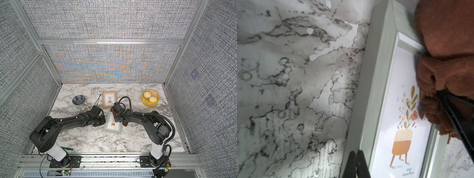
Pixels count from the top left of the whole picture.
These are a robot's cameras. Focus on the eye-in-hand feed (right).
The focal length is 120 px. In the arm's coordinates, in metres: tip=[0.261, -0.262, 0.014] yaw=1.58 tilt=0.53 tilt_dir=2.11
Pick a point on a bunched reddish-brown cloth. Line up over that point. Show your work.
Bunched reddish-brown cloth: pixel (459, 51)
Spot straight below the gripper: (348, 150)
Error right in the picture ≈ 0.073 m
Error up in the picture ≈ 0.074 m
Picture right, in the arm's axes = (cos(yaw), sin(yaw)) = (cos(1.58), sin(1.58)) = (-0.009, 1.000)
Picture up, in the arm's axes = (-sin(yaw), cos(yaw)) = (-1.000, -0.009)
Move = error right × picture right + error up × picture up = 0.073 × (-0.009, 1.000) + 0.074 × (-1.000, -0.009) = (-0.075, 0.072) m
Goal = tip + move = (0.261, -0.262) + (-0.075, 0.072) = (0.186, -0.190) m
Length of the move = √((-0.075)² + 0.072²) = 0.104 m
Lined up before the move (within 0.02 m)? 0.104 ≥ 0.02, so no
